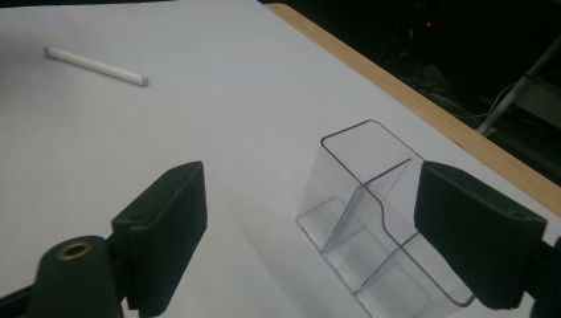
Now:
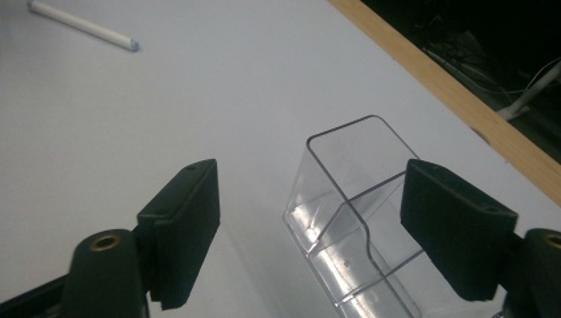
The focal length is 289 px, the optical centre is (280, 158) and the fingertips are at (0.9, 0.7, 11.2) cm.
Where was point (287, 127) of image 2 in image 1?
[290, 143]
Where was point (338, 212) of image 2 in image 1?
[352, 199]
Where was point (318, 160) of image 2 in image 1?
[332, 155]
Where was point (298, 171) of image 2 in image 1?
[312, 170]
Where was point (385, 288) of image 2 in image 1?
[403, 256]
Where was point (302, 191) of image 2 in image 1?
[314, 193]
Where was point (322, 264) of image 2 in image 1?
[337, 259]
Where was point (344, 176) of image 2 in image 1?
[356, 166]
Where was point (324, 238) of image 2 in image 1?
[337, 234]
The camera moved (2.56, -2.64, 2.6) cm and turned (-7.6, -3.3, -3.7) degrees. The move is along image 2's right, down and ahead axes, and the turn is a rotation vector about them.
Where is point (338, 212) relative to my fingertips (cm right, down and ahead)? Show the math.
Match in image 1: (352, 199)
Lens distortion: small
Without the rotation = (352, 199) rotated by (7.6, 3.3, 3.7) degrees = (367, 166)
Shift in y = 166 - 212 = -46 px
Pixels from centre = 166 - 158 = 8 px
Depth = (focal length × move down - pixels from centre × move ahead) / shift = (289 × (-2.64) - 8 × 2.6) / (-46) = (-762.96 - 20.8) / (-46) = -783.76 / (-46) = 17.0 cm
Right of the camera = (x - centre x) × depth / focal length = (338 - 280) × 17.0 / 289 = 3.4 cm
Down from the camera = (y - centre y) × depth / focal length = (212 - 158) × 17.0 / 289 = 3.2 cm
Offset = (right, down, depth) - fingertips = (3.4, 3.2, 17.0) - (0.9, 0.7, 11.2) = (2.5, 2.5, 5.8) cm
If I closed now, would that point be between the fingertips? no
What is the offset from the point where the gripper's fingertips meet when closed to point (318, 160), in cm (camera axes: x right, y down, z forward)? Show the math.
Match in image 1: (332, 155)
Lens distortion: small
Without the rotation = (332, 155) rotated by (7.6, 3.3, 3.7) degrees = (351, 120)
Shift in y = 120 - 160 = -40 px
Pixels from centre = 120 - 158 = -38 px
Depth = (focal length × move down - pixels from centre × move ahead) / shift = (289 × (-2.64) - (-38) × 2.6) / (-40) = (-762.96 - (-98.8)) / (-40) = -664.16 / (-40) = 16.6 cm
Right of the camera = (x - centre x) × depth / focal length = (318 - 280) × 16.6 / 289 = 2.2 cm
Down from the camera = (y - centre y) × depth / focal length = (160 - 158) × 16.6 / 289 = 0.1 cm
Offset = (right, down, depth) - fingertips = (2.2, 0.1, 16.6) - (0.9, 0.7, 11.2) = (1.3, -0.6, 5.4) cm
If I closed now, would that point be between the fingertips? no
